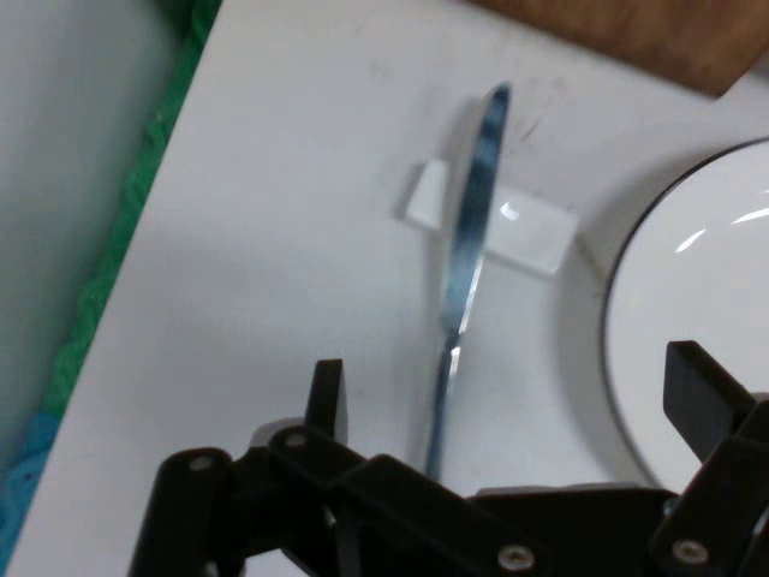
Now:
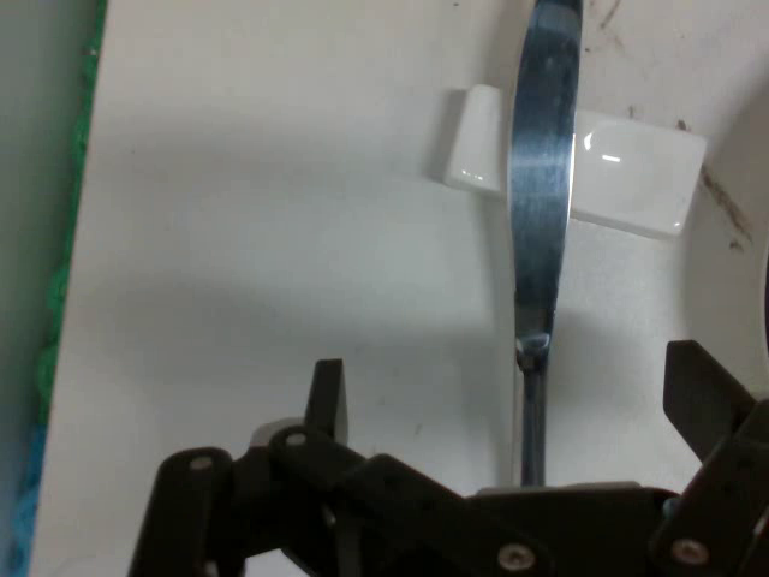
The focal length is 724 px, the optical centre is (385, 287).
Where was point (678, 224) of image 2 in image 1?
[554, 270]
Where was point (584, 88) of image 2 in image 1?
[508, 175]
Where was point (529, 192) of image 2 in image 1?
[458, 233]
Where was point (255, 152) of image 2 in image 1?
[276, 181]
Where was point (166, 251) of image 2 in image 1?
[199, 240]
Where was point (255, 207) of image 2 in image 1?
[269, 219]
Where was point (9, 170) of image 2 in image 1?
[72, 190]
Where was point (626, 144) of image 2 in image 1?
[527, 213]
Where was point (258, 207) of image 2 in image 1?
[271, 219]
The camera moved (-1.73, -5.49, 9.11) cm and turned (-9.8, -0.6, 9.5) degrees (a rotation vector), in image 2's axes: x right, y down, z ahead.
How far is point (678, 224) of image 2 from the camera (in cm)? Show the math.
In image 1: (554, 270)
Lens distortion: small
Without the rotation = (554, 270) rotated by (9.8, 0.6, -9.5) degrees = (550, 115)
Disparity in x = 550 - 678 = -128 px
Pixels from centre = 550 - 385 = 165 px
Depth = (focal length * move right - pixels from centre * move ahead) / disparity = (724 * (-1.73) - 165 * 9.11) / (-128) = (-1252.52 - 1503.15) / (-128) = -2755.67 / (-128) = 21.5 cm
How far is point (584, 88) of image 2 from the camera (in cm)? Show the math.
In image 1: (508, 175)
Lens distortion: small
Without the rotation = (508, 175) rotated by (9.8, 0.6, -9.5) degrees = (490, 23)
Disparity in x = 490 - 584 = -94 px
Pixels from centre = 490 - 385 = 105 px
Depth = (focal length * move right - pixels from centre * move ahead) / disparity = (724 * (-1.73) - 105 * 9.11) / (-94) = (-1252.52 - 956.55) / (-94) = -2209.07 / (-94) = 23.5 cm
